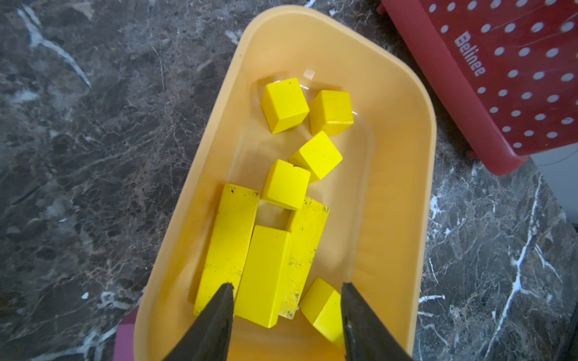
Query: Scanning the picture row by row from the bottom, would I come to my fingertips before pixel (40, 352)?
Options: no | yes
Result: no
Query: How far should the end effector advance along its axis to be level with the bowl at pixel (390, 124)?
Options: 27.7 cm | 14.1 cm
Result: 14.1 cm
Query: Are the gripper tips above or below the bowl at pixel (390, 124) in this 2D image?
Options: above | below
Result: below
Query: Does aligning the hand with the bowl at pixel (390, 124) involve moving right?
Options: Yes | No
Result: Yes
